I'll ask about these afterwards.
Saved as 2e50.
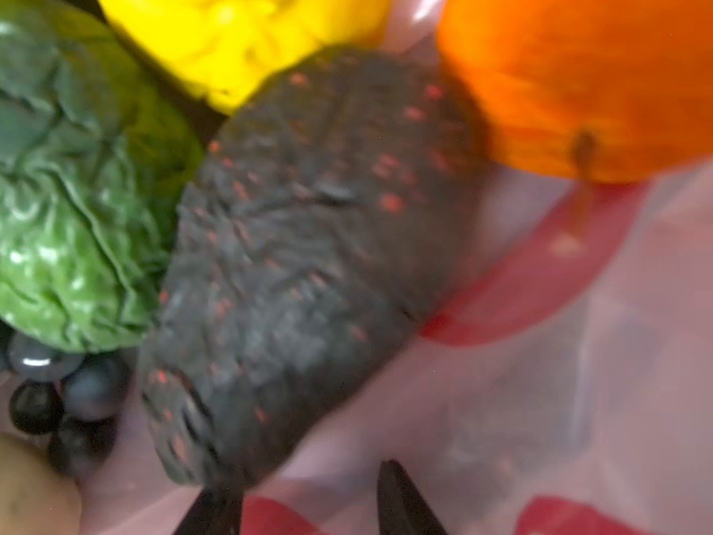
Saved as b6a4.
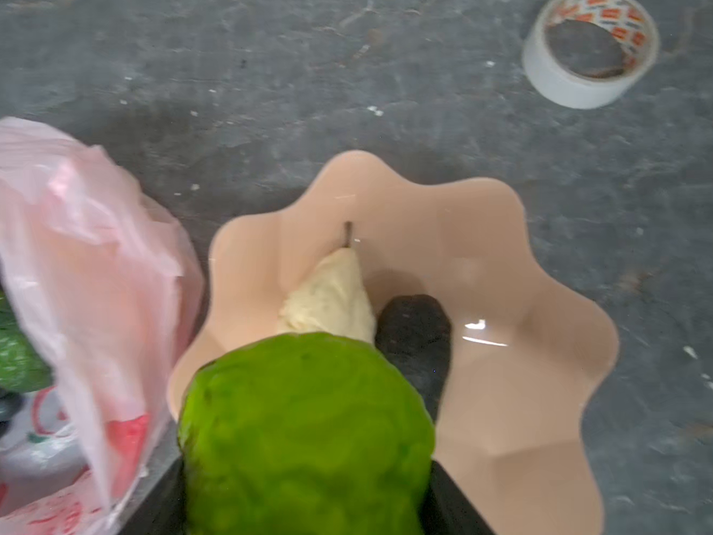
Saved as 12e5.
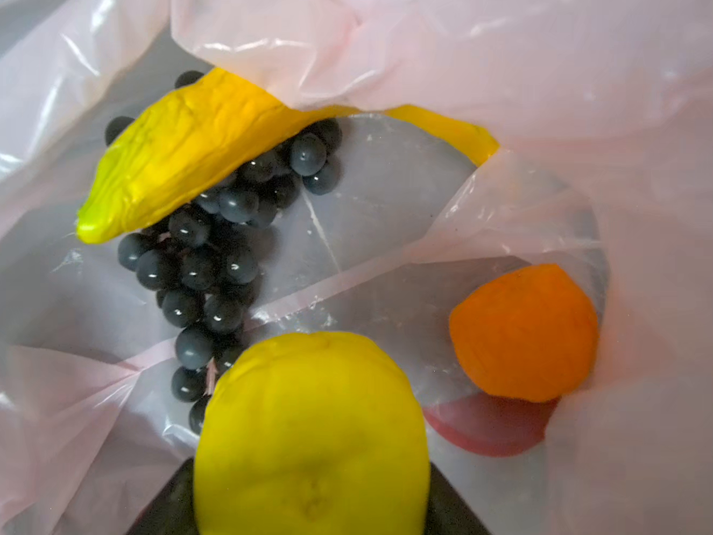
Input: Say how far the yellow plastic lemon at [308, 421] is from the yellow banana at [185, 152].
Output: Roughly 78 millimetres
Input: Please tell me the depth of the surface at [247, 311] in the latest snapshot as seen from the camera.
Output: Roughly 193 millimetres
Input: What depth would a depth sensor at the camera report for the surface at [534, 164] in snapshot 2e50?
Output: Roughly 81 millimetres
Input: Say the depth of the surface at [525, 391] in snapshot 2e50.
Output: Roughly 99 millimetres
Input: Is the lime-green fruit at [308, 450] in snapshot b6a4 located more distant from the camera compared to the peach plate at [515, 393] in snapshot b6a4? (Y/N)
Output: N
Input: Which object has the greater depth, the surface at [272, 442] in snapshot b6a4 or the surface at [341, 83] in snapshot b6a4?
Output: The surface at [341, 83] in snapshot b6a4
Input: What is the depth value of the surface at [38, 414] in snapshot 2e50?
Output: Roughly 97 millimetres
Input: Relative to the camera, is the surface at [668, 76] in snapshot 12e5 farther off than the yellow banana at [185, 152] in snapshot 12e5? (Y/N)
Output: N
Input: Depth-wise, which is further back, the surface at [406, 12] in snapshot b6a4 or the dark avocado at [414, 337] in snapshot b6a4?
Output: The surface at [406, 12] in snapshot b6a4
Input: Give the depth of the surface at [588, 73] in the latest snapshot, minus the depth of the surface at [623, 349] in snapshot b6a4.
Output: -213 millimetres
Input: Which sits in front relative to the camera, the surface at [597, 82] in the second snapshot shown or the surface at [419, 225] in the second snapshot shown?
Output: The surface at [419, 225] in the second snapshot shown
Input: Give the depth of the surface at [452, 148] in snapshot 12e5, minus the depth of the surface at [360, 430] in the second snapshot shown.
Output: 122 millimetres
